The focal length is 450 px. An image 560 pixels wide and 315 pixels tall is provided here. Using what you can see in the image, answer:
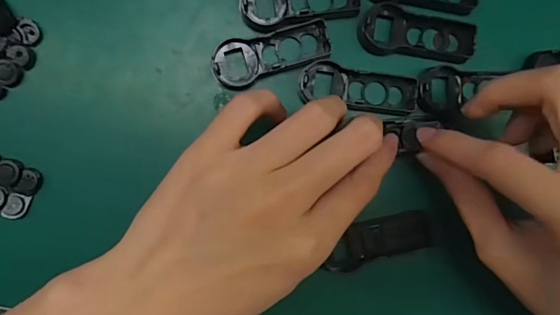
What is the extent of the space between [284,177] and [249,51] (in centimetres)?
7.5

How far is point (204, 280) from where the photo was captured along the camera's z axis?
161 millimetres

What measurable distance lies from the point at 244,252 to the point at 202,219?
0.019 m

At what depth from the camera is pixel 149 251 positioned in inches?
6.60

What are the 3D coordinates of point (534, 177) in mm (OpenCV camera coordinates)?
(90, 7, 157)

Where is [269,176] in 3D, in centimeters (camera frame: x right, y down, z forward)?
(-0.4, 0.7, 16.1)

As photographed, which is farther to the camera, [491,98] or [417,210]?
[417,210]

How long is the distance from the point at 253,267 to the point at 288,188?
1.18 inches

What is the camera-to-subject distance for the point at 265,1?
0.701ft

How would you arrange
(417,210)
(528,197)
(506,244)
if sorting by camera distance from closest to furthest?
(528,197) < (506,244) < (417,210)

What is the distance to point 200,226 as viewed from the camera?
0.161 meters

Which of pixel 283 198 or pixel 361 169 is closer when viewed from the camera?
pixel 283 198

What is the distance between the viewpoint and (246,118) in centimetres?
17.0

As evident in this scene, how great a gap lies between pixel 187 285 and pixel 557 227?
5.14 inches

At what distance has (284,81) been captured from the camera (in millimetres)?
214

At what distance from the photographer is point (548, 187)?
0.154 m

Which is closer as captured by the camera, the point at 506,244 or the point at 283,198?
the point at 283,198

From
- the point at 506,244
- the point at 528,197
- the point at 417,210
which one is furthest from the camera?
the point at 417,210

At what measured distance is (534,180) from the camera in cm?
15.7

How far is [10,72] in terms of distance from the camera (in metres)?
0.195

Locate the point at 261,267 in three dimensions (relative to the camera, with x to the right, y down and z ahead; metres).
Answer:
(-0.006, 0.038, 0.157)

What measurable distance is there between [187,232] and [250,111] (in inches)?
1.99
